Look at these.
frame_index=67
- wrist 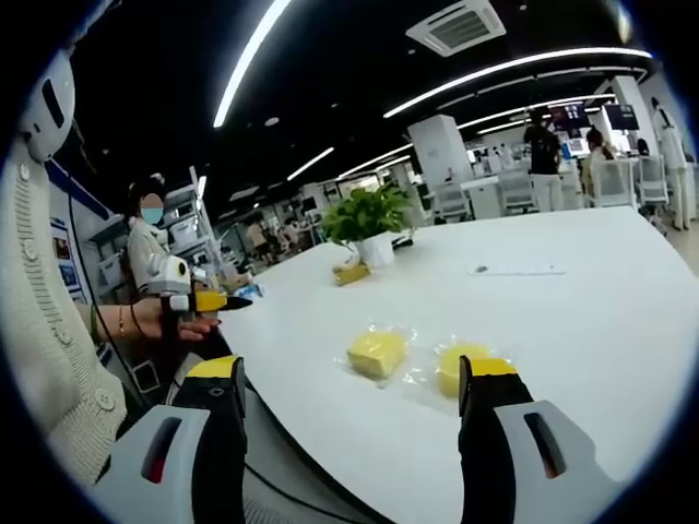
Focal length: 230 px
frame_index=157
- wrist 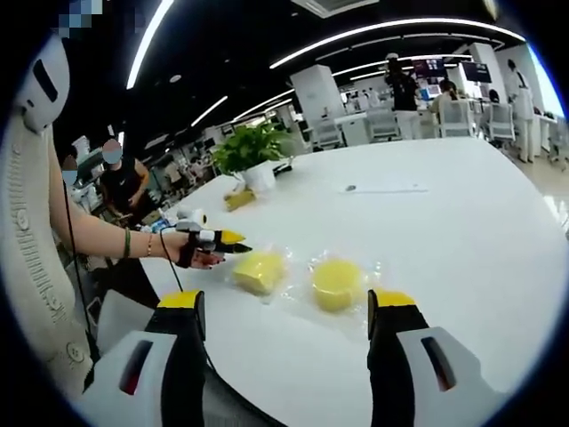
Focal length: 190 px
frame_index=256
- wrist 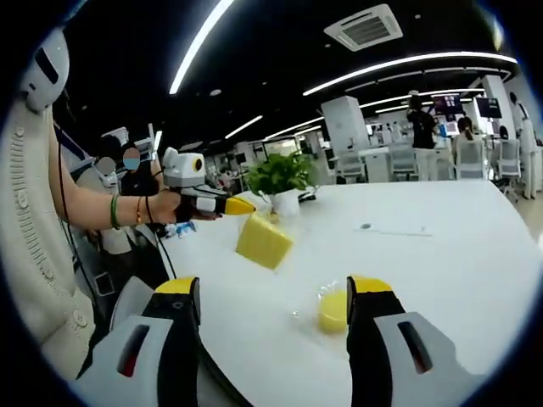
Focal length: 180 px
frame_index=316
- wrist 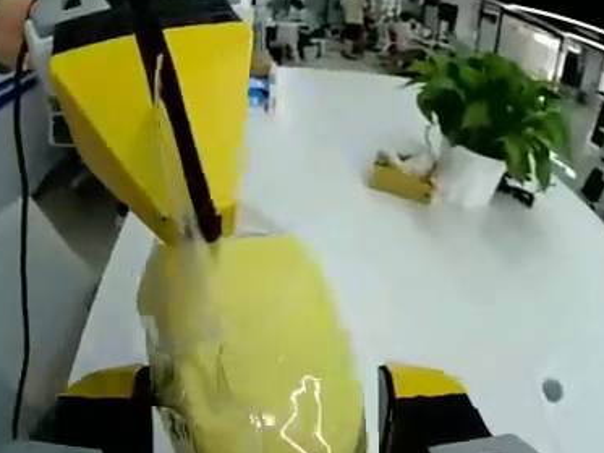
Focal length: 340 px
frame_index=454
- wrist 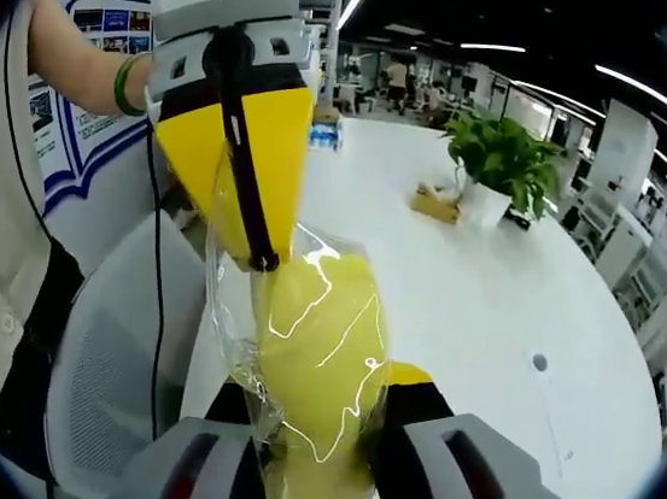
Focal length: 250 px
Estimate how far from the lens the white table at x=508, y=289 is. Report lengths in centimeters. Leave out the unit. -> 46.8
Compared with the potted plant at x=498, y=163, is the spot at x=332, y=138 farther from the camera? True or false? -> True.
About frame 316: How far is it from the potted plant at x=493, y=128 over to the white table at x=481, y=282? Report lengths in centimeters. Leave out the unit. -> 27.1
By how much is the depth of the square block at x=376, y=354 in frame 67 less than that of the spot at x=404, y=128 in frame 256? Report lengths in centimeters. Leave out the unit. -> 398.0
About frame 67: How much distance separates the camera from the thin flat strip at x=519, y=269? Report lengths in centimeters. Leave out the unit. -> 49.2
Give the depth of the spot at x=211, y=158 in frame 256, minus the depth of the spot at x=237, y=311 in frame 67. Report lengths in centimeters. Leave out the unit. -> 450.3
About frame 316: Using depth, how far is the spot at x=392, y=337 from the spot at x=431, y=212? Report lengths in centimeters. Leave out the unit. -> 32.2
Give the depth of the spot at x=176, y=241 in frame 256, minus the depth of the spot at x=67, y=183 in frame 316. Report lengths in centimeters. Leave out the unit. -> -106.4
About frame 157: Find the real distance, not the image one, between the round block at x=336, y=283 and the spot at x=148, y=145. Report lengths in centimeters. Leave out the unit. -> 613.9
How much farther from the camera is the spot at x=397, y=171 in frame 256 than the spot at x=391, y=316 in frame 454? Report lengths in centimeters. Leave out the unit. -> 219.4
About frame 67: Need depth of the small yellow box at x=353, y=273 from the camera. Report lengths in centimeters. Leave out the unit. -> 87.1
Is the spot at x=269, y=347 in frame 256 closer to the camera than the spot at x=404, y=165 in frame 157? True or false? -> True.
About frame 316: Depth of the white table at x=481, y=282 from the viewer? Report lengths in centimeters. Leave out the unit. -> 49.5
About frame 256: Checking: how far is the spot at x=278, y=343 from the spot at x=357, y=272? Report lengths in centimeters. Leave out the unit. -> 24.9
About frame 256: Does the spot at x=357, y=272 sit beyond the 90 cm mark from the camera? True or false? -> False.
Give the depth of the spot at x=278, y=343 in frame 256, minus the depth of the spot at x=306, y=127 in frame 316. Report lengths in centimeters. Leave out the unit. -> -68.4
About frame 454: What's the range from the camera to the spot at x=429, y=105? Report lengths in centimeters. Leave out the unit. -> 483.4
